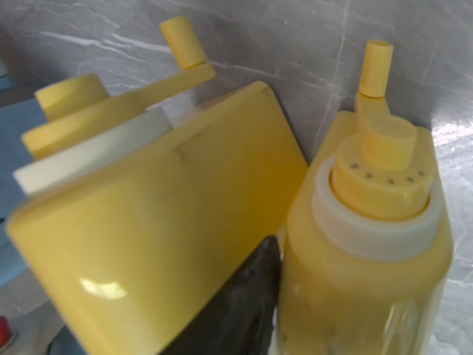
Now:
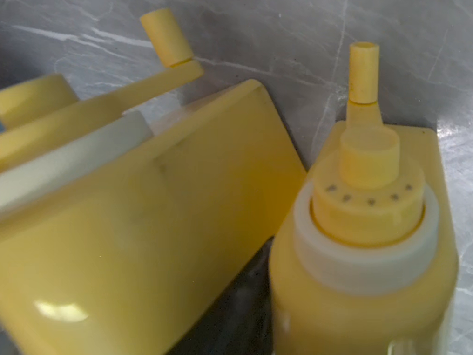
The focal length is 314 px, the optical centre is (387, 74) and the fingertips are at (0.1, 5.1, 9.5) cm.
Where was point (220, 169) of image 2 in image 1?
[232, 160]
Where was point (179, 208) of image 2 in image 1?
[196, 193]
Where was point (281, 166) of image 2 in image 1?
[286, 160]
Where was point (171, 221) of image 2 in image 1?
[189, 203]
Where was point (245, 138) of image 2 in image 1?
[253, 134]
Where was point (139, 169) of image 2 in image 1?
[163, 155]
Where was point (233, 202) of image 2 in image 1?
[242, 191]
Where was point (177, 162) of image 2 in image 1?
[194, 152]
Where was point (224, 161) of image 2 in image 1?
[234, 153]
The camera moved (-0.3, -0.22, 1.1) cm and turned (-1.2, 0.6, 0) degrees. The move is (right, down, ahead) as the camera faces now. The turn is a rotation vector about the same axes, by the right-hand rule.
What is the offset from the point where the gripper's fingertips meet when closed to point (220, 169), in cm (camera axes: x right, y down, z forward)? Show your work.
Match in image 1: (232, 160)
Lens distortion: small
With the camera's turn undone = (232, 160) rotated by (1.2, -0.6, 0) degrees = (229, 153)
Disparity in y = 153 - 169 = -16 px
Pixels from centre = 153 - 74 = 79 px
Depth = (focal length * move down - pixels from centre * move ahead) / disparity = (314 * (-0.22) - 79 * 1.1) / (-16) = (-69.08 - 86.9) / (-16) = -155.98 / (-16) = 9.7 cm
Right of the camera = (x - centre x) * depth / focal length = (220 - 387) * 9.7 / 314 = -5.2 cm
Down from the camera = (y - centre y) * depth / focal length = (169 - 74) * 9.7 / 314 = 2.9 cm
From the fingertips = (right, down, depth) - fingertips = (-5.2, 2.9, 9.7) - (0.1, 5.1, 9.5) = (-5.3, -2.2, 0.2) cm
Would the fingertips close on that exact spot? no
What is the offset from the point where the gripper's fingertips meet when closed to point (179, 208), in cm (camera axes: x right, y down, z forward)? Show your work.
Match in image 1: (196, 193)
Lens distortion: small
With the camera's turn undone = (196, 193) rotated by (1.2, -0.6, 0) degrees = (193, 186)
Disparity in y = 186 - 208 = -22 px
Pixels from centre = 186 - 74 = 112 px
Depth = (focal length * move down - pixels from centre * move ahead) / disparity = (314 * (-0.22) - 112 * 1.1) / (-22) = (-69.08 - 123.2) / (-22) = -192.28 / (-22) = 8.7 cm
Right of the camera ~ -5.8 cm
Down from the camera ~ 3.5 cm
From the fingertips = (right, down, depth) - fingertips = (-5.8, 3.5, 8.7) - (0.1, 5.1, 9.5) = (-5.9, -1.6, -0.8) cm
Would the fingertips close on that exact spot? no
